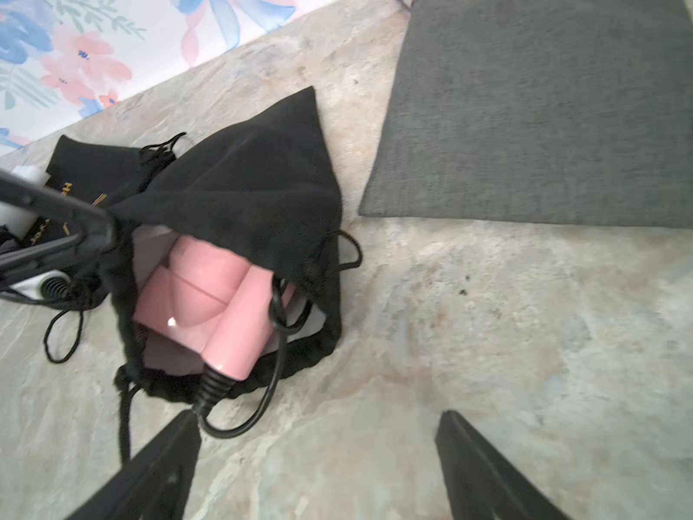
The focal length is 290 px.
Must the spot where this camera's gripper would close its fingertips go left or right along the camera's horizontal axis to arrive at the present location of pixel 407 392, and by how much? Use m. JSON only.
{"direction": "right", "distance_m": 0.049}

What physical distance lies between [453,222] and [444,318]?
2.95 inches

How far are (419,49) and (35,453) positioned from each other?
52.7cm

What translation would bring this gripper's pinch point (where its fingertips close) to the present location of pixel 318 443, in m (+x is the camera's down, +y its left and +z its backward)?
(0.072, 0.013, -0.113)

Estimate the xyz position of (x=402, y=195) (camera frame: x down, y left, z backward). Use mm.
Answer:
(-51, -46, -253)

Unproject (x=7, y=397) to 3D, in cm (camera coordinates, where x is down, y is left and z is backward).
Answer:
(14.0, 37.0, -28.6)

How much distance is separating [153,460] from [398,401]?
170 millimetres

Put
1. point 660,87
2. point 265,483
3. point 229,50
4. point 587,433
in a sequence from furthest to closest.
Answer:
point 229,50, point 660,87, point 265,483, point 587,433

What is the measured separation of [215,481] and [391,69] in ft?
1.360

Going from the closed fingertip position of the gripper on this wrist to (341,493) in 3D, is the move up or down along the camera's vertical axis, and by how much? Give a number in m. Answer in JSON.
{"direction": "down", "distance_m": 0.093}

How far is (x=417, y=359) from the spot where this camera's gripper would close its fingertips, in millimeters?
136

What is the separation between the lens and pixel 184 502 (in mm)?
80

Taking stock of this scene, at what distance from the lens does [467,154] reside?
24.6 centimetres

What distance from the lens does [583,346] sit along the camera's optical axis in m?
0.199

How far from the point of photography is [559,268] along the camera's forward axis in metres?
0.218

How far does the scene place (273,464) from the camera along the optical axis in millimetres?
208

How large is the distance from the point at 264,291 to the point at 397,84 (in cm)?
24.0

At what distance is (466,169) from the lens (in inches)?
9.55

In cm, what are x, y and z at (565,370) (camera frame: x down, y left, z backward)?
(6.5, -13.6, -19.6)

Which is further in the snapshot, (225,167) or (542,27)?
(542,27)

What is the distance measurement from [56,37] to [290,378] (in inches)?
22.68

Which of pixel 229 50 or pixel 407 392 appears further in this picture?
pixel 229 50

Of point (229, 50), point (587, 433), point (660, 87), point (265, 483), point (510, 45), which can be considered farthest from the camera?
point (229, 50)

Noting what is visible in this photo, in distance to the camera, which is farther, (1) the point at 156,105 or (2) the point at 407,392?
(1) the point at 156,105

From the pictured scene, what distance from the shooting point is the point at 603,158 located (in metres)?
0.219

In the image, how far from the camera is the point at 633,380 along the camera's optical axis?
7.39 inches

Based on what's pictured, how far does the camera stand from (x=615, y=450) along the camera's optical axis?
17.7 centimetres
